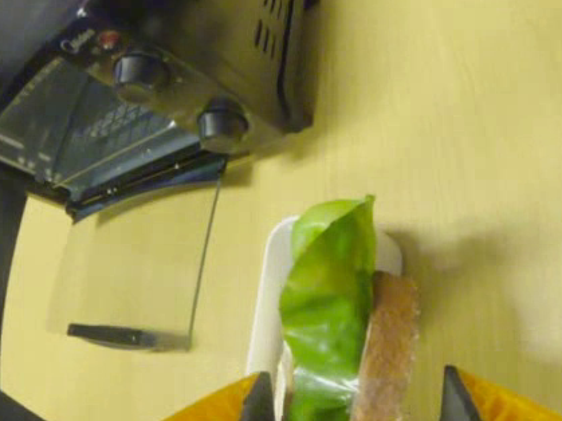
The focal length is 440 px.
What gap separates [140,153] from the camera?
0.425 meters

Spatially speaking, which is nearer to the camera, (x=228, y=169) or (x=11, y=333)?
(x=228, y=169)

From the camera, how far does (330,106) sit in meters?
0.350

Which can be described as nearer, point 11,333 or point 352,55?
point 352,55

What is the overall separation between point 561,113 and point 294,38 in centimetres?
24.3

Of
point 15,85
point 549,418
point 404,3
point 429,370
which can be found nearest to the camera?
point 549,418

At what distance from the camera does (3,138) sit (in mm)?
425

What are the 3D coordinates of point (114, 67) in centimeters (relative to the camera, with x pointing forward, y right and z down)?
(25.4, -11.0, -10.2)

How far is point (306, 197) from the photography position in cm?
32.8

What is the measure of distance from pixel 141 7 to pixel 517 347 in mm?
309

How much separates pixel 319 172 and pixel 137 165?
202mm

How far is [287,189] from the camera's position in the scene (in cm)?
34.3

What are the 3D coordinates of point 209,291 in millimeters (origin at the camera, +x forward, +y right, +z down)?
(354, -60, 76)

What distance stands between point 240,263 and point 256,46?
194 millimetres

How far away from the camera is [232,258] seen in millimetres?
352

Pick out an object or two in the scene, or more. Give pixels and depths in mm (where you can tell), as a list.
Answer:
- black toaster oven [172,50]: 246 mm
- white plate [268,298]

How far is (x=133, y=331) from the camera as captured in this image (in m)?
0.330

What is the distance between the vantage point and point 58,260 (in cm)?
57.7
